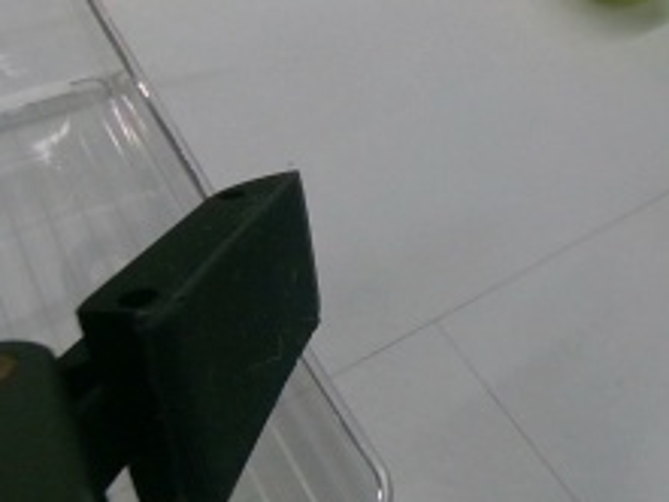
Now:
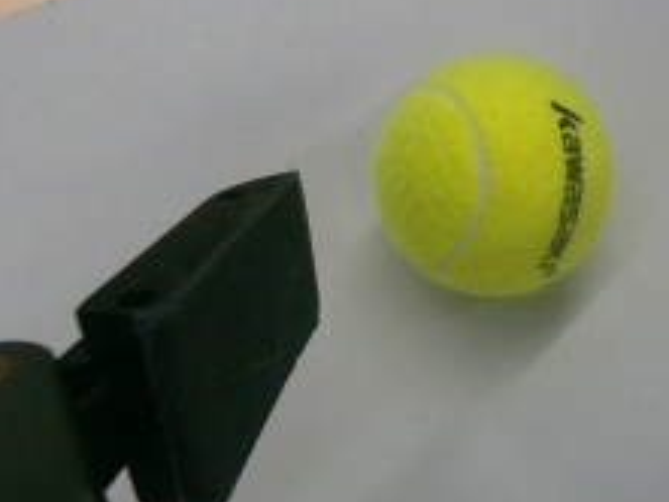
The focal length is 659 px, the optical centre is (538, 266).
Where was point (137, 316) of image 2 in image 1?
on the gripper
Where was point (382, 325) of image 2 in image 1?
[557, 9]
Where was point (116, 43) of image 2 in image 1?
out of view
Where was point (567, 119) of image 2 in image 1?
out of view
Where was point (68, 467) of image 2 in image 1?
on the gripper
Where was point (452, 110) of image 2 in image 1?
out of view
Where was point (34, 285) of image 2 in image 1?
out of view
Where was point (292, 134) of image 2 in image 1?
out of view
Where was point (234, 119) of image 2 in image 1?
out of view
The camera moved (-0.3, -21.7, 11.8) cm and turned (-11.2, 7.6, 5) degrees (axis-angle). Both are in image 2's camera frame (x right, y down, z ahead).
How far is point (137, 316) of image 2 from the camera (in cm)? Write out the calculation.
In image 1: it moves with the camera, so can't triangulate
Depth by eye ≈ 6.4 cm
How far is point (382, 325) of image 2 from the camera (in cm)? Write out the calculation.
In image 1: (557, 9)
Lens distortion: small
Without the rotation = (557, 9) rotated by (11.2, -7.6, -5) degrees = (435, -153)
Parallax in y = -153 - 325 = -478 px
Pixels from centre = -153 - 266 = -419 px
Depth = (focal length * move down - pixels from centre * move ahead) / parallax = (659 * (-21.7) - (-419) * 11.8) / (-478) = (-14300.3 - (-4944.2)) / (-478) = -9356.1 / (-478) = 19.6 cm
